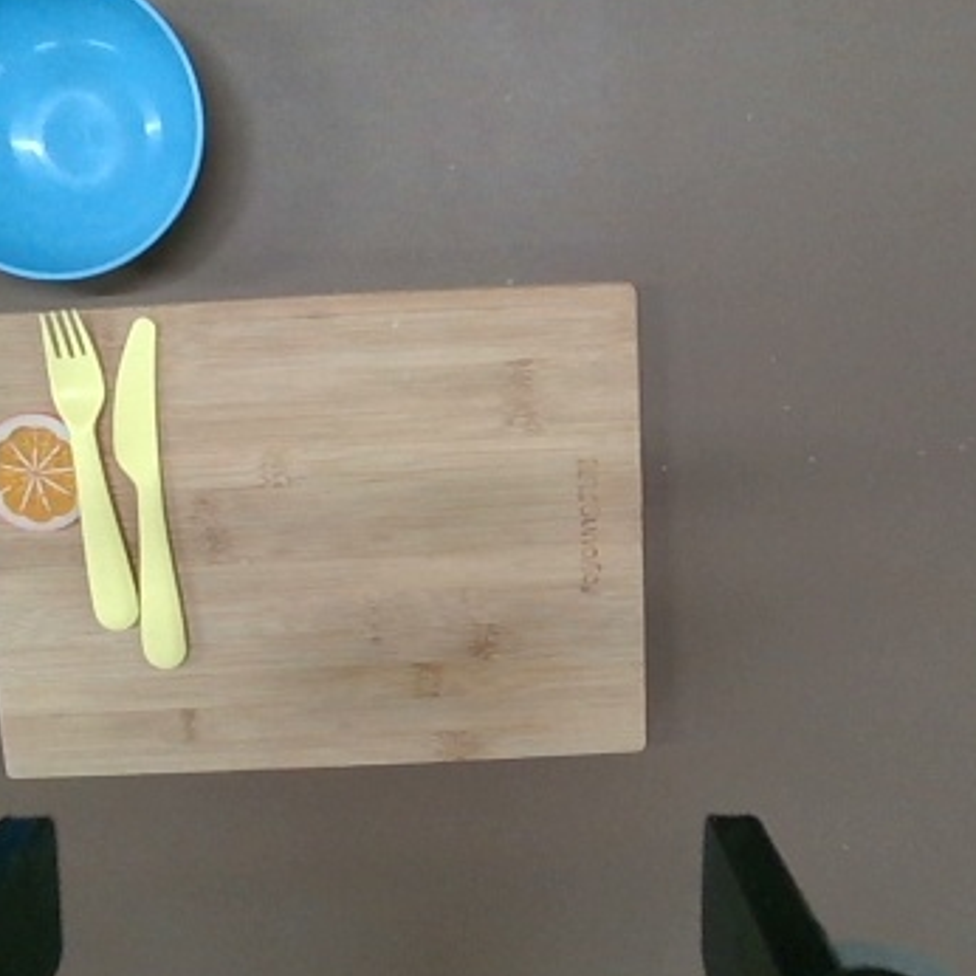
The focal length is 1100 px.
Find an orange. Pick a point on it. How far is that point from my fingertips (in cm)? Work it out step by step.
Where the fingertips would meet: at (383, 840), depth ≈ 16.4 cm
Orange: at (26, 458), depth ≈ 52.9 cm
Forward = object depth - fingertip depth = 52.9 - 16.4 = 36.5 cm
Right of the fingertips ≈ -19.6 cm
Down from the fingertips ≈ -4.7 cm
Total distance = sqrt(forward^2 + right^2 + down^2) = sqrt(36.5^2 + (-19.6)^2 + (-4.7)^2) = 41.7 cm
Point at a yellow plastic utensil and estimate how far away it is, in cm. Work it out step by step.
Position in the image: (77, 379)
Edge pixels: (62, 311), (124, 626)
Size in the image = sqrt((124 - 62)^2 + (626 - 311)^2) = 321 px
Actual size ≈ 15.7 cm
Distance = focal length * actual size / size in the image = 1100 * 15.7 / 321 = 53.8 cm
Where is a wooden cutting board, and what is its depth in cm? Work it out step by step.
Position in the image: (401, 472)
Edge pixels: (293, 301), (314, 766)
Size in the image = sqrt((314 - 293)^2 + (766 - 301)^2) = 465 px
Actual size ≈ 23.5 cm
Distance = focal length * actual size / size in the image = 1100 * 23.5 / 465 = 55.6 cm
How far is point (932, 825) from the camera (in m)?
0.577
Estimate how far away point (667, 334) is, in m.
0.537
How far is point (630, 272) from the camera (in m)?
0.532
